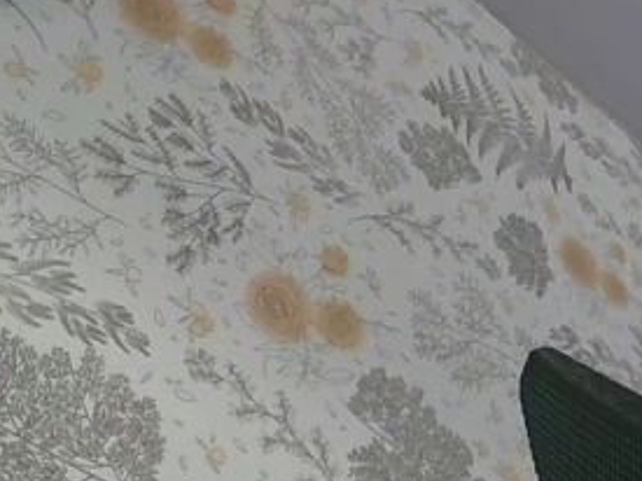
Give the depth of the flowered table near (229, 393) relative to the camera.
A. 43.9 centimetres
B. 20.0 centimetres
A
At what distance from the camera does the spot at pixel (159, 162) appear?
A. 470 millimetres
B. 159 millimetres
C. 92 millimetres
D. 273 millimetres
A
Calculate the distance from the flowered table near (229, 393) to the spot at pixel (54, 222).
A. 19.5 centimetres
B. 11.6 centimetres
B
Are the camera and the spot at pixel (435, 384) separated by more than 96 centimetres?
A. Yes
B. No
B
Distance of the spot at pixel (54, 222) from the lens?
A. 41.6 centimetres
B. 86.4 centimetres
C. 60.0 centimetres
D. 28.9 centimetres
A
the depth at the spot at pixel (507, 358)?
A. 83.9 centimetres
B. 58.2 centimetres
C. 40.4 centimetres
B
